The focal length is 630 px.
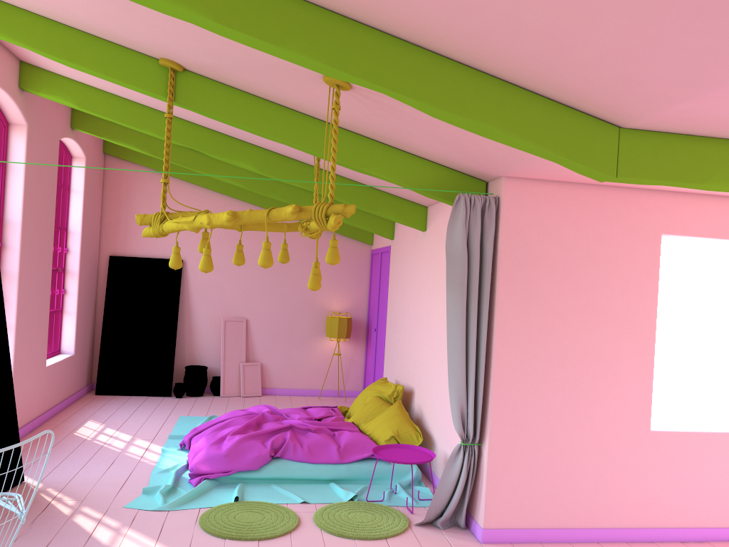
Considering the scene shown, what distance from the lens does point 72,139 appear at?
8.58 metres

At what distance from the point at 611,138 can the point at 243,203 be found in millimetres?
8030

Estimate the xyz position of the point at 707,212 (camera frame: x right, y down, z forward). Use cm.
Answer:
(290, -58, 534)

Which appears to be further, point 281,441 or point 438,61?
point 281,441

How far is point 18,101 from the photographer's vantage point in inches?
262

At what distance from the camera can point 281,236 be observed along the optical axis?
35.2 feet

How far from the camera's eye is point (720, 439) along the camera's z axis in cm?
537

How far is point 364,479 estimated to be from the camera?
634 cm

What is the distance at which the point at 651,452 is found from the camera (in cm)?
527

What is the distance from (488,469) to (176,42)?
3.96 m

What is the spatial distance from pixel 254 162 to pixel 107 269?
4.56 m

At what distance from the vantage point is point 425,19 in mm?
2898

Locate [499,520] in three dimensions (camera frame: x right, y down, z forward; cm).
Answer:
(108, 192, 506)

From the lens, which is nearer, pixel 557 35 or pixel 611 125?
pixel 557 35

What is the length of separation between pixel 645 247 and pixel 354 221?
4582 mm

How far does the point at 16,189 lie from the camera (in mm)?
6937

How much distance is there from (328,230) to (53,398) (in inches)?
240

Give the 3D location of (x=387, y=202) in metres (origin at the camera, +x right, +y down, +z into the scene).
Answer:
(0.27, -0.90, 7.27)

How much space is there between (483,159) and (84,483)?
4.62 m

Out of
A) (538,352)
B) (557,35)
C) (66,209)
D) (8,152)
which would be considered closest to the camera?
(557,35)

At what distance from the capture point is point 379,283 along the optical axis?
33.1ft

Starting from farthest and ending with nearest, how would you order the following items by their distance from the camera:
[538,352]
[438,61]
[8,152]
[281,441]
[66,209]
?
[66,209] → [8,152] → [281,441] → [538,352] → [438,61]

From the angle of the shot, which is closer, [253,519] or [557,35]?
[557,35]
